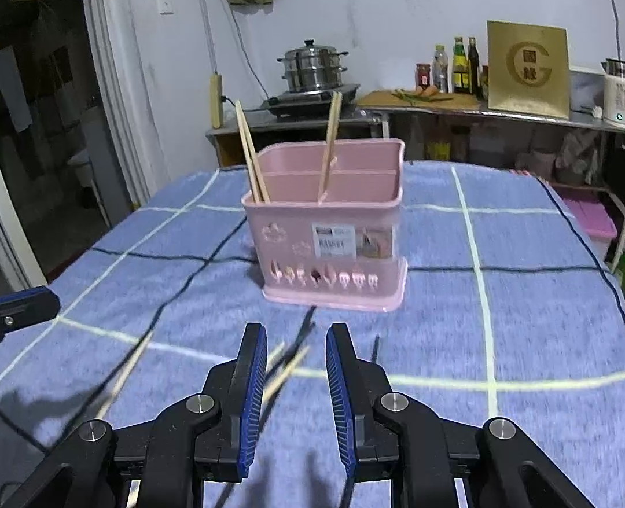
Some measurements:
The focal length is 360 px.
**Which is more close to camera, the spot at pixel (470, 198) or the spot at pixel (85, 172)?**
Comparing how far the spot at pixel (470, 198) and the spot at pixel (85, 172) are from the camera, the nearer is the spot at pixel (470, 198).

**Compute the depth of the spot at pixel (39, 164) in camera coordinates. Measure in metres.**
From where the picture was taken, the spot at pixel (39, 164) is about 2.70 m away.

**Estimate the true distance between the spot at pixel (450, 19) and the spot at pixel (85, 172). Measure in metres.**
Going straight from the spot at pixel (450, 19) to the spot at pixel (85, 172) covers 2.54 m.

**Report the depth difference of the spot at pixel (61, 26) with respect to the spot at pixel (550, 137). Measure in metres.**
Behind the spot at pixel (550, 137), at a greater camera distance, sits the spot at pixel (61, 26), by 0.70 m.

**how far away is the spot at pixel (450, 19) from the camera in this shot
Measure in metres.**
From the viewpoint of this photo, the spot at pixel (450, 19) is 1.24 m away.

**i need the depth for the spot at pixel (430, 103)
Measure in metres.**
The camera sees the spot at pixel (430, 103) at a depth of 1.12 m.

